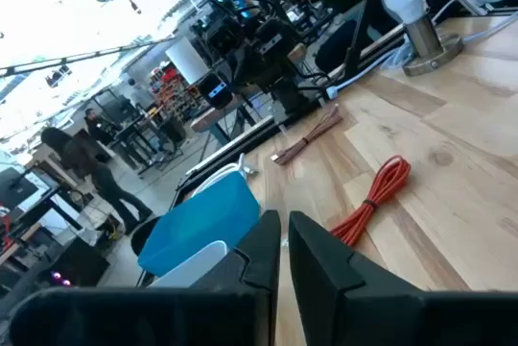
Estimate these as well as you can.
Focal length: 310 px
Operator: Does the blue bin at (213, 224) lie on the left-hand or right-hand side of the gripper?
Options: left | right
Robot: left
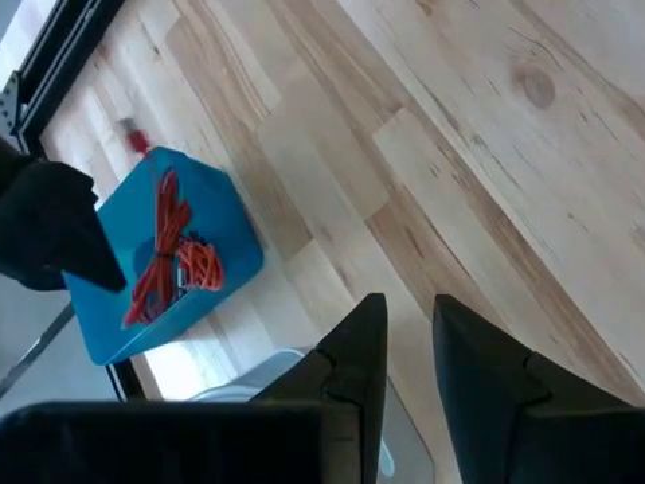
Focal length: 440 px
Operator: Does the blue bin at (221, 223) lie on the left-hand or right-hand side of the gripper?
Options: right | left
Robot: left
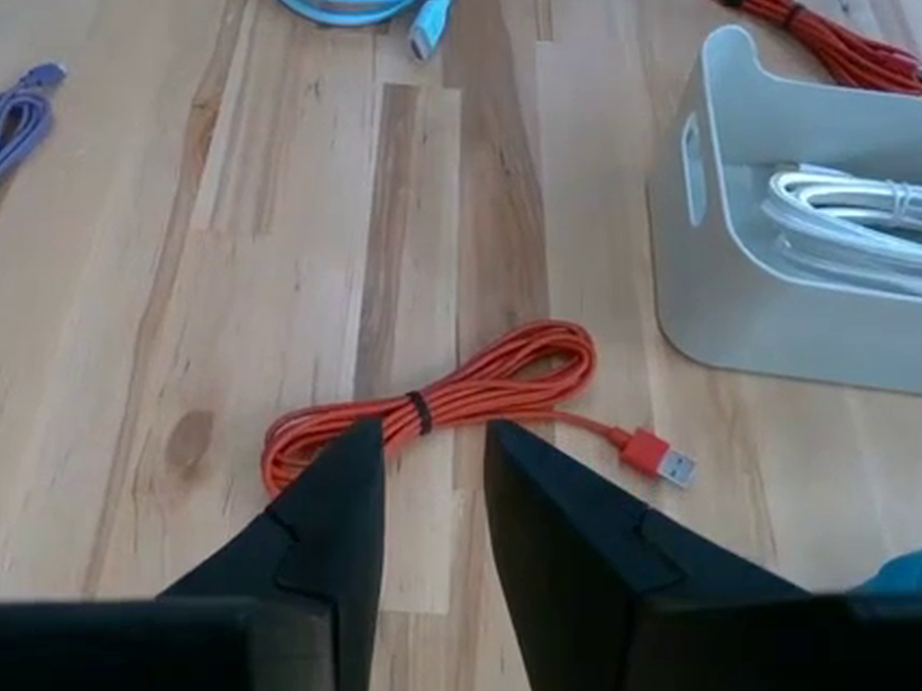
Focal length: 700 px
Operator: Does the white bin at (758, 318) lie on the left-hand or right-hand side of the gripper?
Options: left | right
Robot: right
